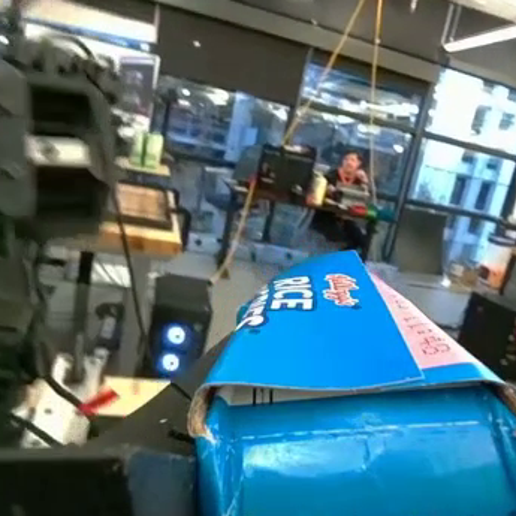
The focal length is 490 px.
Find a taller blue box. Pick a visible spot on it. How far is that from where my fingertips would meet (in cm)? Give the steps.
Where the fingertips would meet: at (334, 347), depth ≈ 10.9 cm
Taller blue box: at (361, 428), depth ≈ 6.0 cm
Forward = object depth − fingertip depth = 6.0 − 10.9 = -4.9 cm
Right of the fingertips ≈ -0.1 cm
Down from the fingertips ≈ 0.2 cm
Straight-line distance = √(forward² + right² + down²) = √((-4.9)² + (-0.1)² + 0.2²) = 4.9 cm
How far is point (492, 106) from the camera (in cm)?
474.9
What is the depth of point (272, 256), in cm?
461.1
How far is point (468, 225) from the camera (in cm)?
497.1
